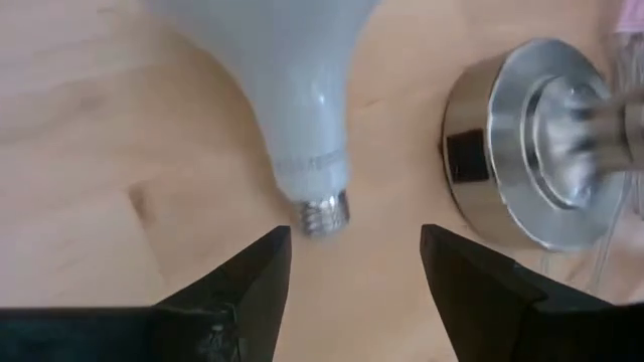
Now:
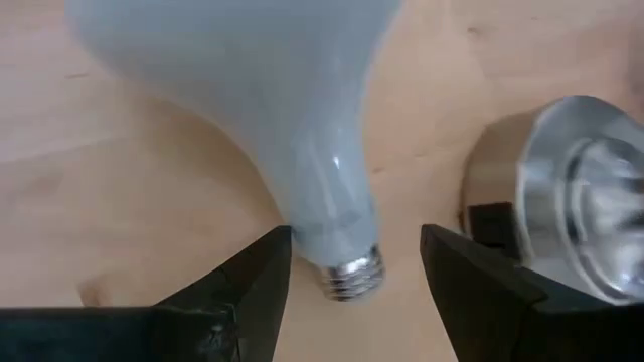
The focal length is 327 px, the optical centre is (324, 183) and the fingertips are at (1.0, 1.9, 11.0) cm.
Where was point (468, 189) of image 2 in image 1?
[447, 123]
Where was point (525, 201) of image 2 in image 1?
[493, 138]
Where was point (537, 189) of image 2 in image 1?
[503, 126]
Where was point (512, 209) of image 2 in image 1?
[483, 144]
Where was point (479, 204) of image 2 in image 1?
[456, 137]
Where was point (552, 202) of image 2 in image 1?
[517, 135]
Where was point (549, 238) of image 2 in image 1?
[515, 170]
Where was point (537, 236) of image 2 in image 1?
[505, 168]
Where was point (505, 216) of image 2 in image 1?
[478, 149]
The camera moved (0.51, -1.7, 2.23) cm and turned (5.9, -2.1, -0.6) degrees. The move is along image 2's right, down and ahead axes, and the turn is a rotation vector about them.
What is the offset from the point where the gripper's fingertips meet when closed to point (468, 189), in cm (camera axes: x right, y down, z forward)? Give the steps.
Same point in image 1: (447, 123)
Lens distortion: small
Corrected for the turn = (447, 123) rotated by (-5.9, 2.1, 0.6) degrees = (460, 158)
Shift in y = 158 - 189 = -31 px
Pixels from centre = 158 - 183 = -25 px
Depth = (focal length × move down - pixels from centre × move ahead) / shift = (327 × (-1.7) - (-25) × 2.23) / (-31) = (-555.9 - (-55.75)) / (-31) = -500.15 / (-31) = 16.1 cm
Right of the camera = (x - centre x) × depth / focal length = (468 - 324) × 16.1 / 327 = 7.1 cm
Down from the camera = (y - centre y) × depth / focal length = (189 - 183) × 16.1 / 327 = 0.3 cm
Offset = (right, down, depth) - fingertips = (7.1, 0.3, 16.1) - (1.0, 1.9, 11.0) = (6.1, -1.6, 5.1) cm
Between the fingers? no
